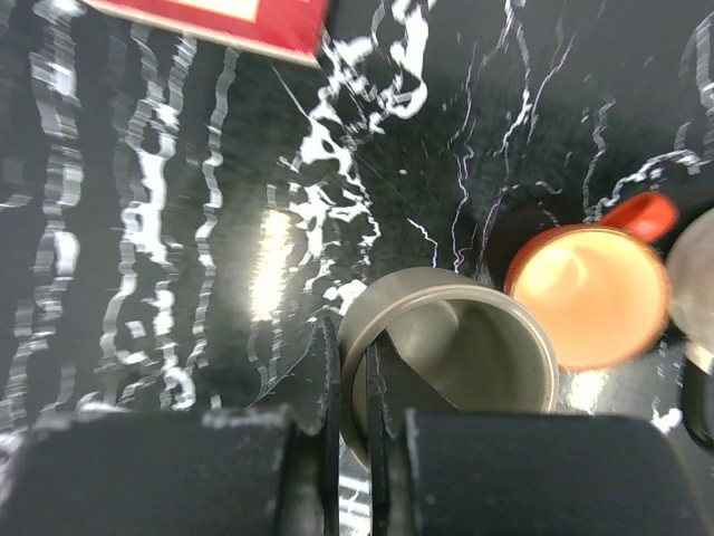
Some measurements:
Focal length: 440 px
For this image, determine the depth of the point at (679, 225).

8.8 in.

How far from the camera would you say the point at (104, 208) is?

10.3 in.

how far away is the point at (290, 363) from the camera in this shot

10.5 in.

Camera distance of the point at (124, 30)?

9.3 in.

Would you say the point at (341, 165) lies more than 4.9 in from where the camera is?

Yes.

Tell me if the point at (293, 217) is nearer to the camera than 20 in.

Yes.

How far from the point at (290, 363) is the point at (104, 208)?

5.7 in.

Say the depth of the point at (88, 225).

10.4 in.

